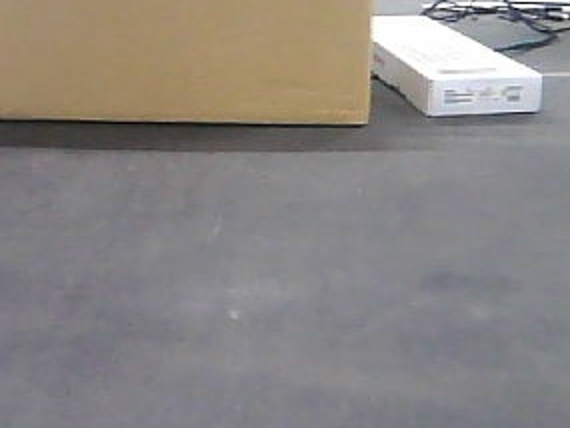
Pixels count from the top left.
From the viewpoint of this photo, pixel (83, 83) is 1132 mm away.
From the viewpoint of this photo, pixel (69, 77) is 1129 mm away.
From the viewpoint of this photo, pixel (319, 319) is 622 mm away.
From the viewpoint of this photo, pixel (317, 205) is 854 mm away.
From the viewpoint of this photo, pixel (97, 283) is 682 mm away.
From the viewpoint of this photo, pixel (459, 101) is 1187 mm away.
